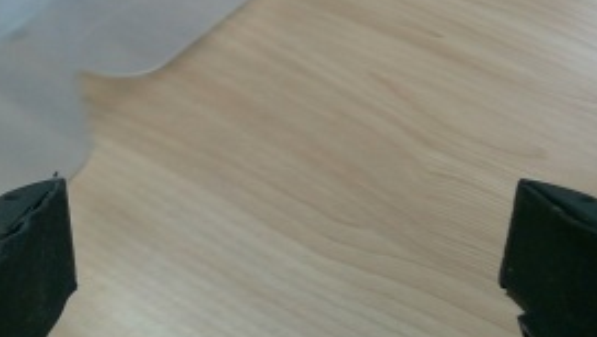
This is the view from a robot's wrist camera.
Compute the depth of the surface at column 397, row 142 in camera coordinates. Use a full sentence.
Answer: The surface at column 397, row 142 sits 10.0 in from the camera.
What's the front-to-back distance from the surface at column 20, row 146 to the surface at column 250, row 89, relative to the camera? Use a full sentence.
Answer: From the camera, the surface at column 250, row 89 is more distant than the surface at column 20, row 146 by 3.3 in.
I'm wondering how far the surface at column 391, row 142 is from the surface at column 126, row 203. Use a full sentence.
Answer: As the crow flies, the surface at column 126, row 203 to the surface at column 391, row 142 is 5.3 in.
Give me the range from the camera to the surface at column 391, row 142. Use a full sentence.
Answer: In this image, the depth of the surface at column 391, row 142 is roughly 10.0 in.
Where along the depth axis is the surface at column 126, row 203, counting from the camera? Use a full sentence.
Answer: The distance from the camera to the surface at column 126, row 203 is 8.1 in.
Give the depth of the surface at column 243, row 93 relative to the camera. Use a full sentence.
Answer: From the lens, the surface at column 243, row 93 is about 10.1 in away.
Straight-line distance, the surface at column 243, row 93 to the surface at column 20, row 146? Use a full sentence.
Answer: The distance from the surface at column 243, row 93 to the surface at column 20, row 146 is 4.6 in.
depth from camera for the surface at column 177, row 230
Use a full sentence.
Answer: The depth at the surface at column 177, row 230 is 8.0 in.
